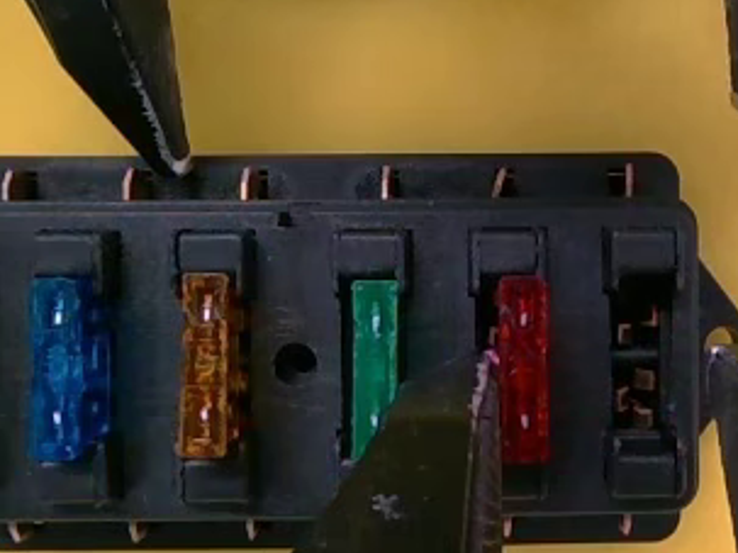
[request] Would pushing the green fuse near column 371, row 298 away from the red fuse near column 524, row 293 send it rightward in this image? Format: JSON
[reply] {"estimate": "no"}
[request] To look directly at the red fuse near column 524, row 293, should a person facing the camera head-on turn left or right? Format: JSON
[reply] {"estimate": "left"}
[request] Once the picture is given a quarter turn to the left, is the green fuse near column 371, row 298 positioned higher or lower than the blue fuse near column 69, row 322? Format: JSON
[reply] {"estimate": "higher"}
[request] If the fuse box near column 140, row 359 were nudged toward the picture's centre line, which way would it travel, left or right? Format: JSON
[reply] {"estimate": "right"}
